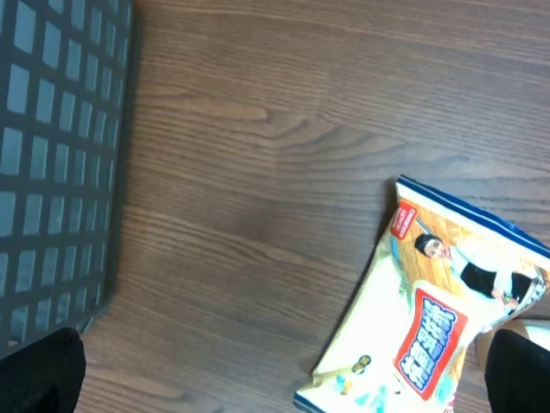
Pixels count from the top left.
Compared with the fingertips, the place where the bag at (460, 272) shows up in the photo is higher.
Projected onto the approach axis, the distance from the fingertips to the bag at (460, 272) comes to 16.4 centimeters.
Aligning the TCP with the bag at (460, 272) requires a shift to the right.
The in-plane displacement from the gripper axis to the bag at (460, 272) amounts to 13.4 centimeters to the right and 9.0 centimeters down.
